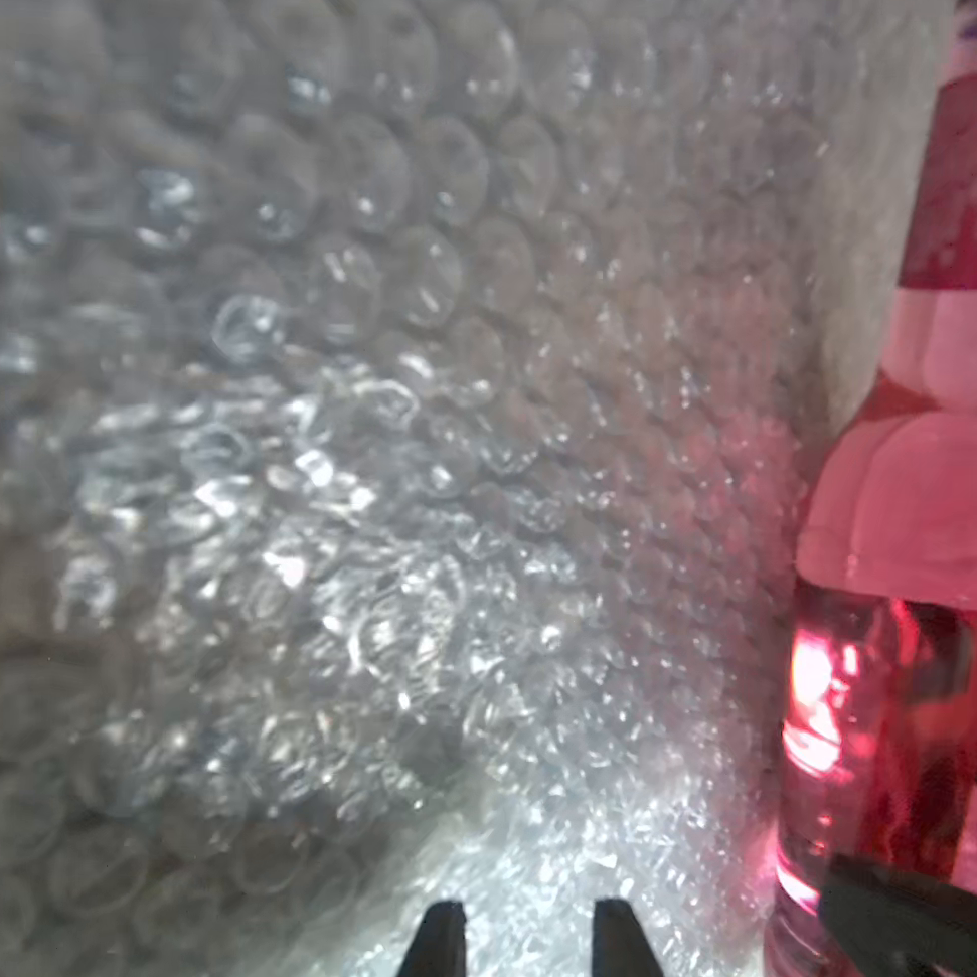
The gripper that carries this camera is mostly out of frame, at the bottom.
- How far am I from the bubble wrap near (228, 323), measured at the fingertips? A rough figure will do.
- 8 centimetres
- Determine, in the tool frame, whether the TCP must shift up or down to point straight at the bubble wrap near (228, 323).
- up
